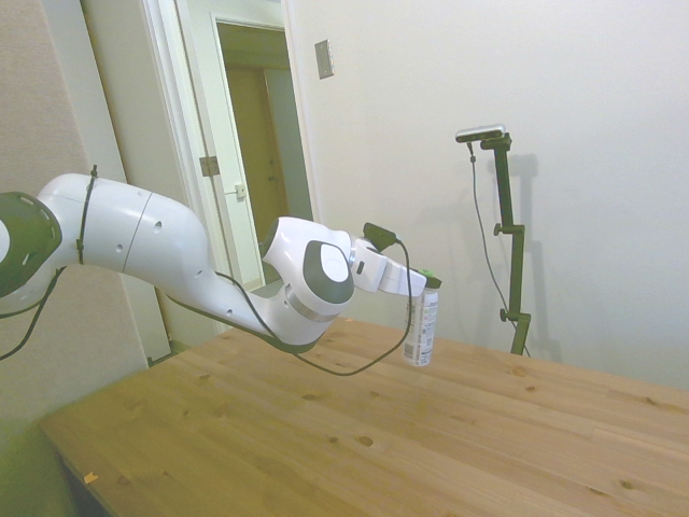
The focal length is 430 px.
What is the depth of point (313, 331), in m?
0.58
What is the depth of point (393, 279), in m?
0.67
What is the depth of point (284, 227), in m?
0.63
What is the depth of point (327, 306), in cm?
58.1
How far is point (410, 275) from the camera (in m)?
0.68
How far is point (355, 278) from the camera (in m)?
0.59
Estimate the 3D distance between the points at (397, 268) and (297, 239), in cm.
16.8
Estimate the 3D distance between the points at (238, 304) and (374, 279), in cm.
22.3
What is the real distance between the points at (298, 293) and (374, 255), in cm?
14.5
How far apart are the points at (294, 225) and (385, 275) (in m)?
0.16
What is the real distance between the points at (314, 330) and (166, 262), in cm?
21.4
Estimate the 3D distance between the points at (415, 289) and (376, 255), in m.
0.08
